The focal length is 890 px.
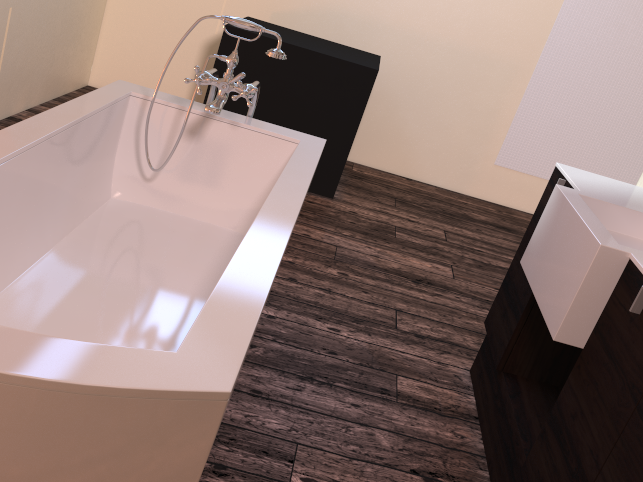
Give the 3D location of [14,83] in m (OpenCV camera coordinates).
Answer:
(-1.64, -0.84, 4.82)

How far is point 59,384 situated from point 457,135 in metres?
5.07

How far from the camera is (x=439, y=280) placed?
168 inches

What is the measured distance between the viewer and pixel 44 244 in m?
2.57

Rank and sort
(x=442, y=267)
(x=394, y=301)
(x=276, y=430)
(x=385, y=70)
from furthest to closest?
1. (x=385, y=70)
2. (x=442, y=267)
3. (x=394, y=301)
4. (x=276, y=430)

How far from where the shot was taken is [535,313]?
2820mm

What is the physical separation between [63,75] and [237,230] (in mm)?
2868

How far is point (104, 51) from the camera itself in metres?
6.07

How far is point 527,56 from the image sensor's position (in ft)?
19.2

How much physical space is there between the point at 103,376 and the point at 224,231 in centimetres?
189

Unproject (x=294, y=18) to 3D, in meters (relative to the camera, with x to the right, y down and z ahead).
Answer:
(-0.18, -1.47, 5.91)

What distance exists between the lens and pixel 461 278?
439 centimetres

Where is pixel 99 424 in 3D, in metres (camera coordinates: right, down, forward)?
(-0.33, 0.27, 1.32)

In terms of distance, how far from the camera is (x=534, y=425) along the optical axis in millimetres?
2597

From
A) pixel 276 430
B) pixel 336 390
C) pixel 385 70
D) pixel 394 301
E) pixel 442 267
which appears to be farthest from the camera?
pixel 385 70

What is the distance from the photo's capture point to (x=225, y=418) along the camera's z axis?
257 centimetres

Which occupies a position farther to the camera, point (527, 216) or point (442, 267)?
point (527, 216)

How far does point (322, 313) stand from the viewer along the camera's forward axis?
3.49 m

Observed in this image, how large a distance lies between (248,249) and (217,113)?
1029 millimetres

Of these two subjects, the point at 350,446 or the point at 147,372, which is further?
the point at 350,446

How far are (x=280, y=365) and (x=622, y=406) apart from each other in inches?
54.2

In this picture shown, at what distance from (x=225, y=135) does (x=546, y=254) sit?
1.28 meters

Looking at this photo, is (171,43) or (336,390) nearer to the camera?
(336,390)
